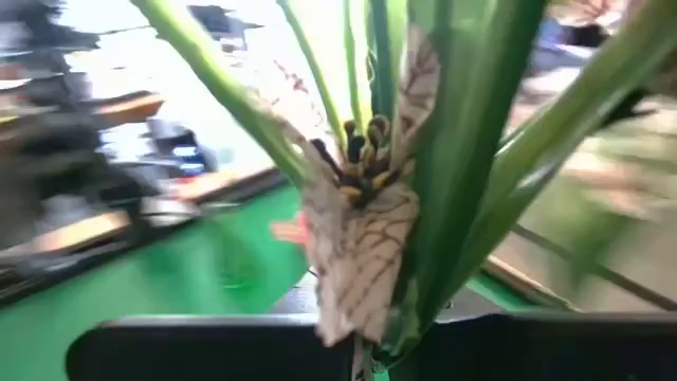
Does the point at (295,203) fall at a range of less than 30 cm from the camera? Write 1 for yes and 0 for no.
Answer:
0
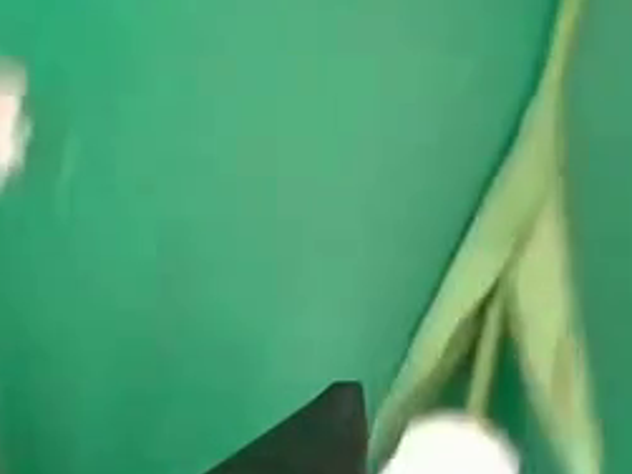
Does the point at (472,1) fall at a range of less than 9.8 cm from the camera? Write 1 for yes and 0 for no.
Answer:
0
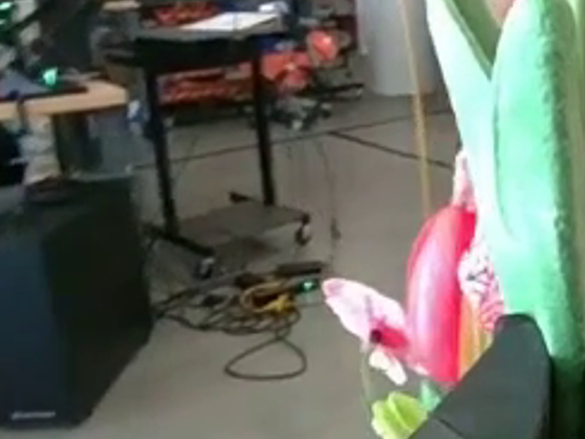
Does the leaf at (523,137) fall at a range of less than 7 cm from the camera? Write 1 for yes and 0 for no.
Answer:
0
